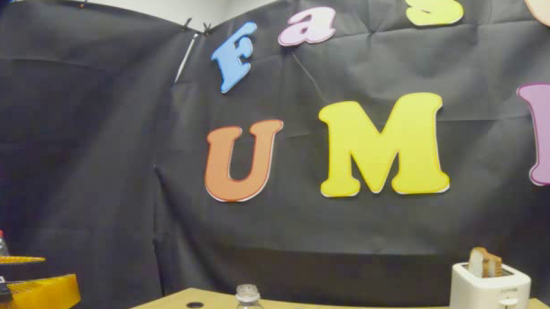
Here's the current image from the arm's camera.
So how far away from us is the spot at (131, 83) in this picture, in millimeters? Reply in plain English.
Answer:
The depth is 1084 mm.
between the spot at (432, 241) and the spot at (454, 271) which is further from camera
Reply in plain English.
Answer:
The spot at (432, 241) lies farther out.
Kindly provide the distance between the spot at (481, 231) and the spot at (402, 130). Report lengths in millimeters. Reply in plain English.
Answer:
The distance is about 342 mm.
Depth reading at the spot at (325, 108), in millimeters? Reply in plain English.
Answer:
Its depth is about 849 mm.
Tell me how far into the scene the spot at (481, 231) sits, measured from the camera. Report lengths in millimeters. Reply in plain English.
Answer:
I'd say 533 mm.
What depth would a depth sensor at the camera report for the spot at (327, 86), in millimeters? Reply in plain English.
Answer:
The camera is 872 mm from the spot at (327, 86).
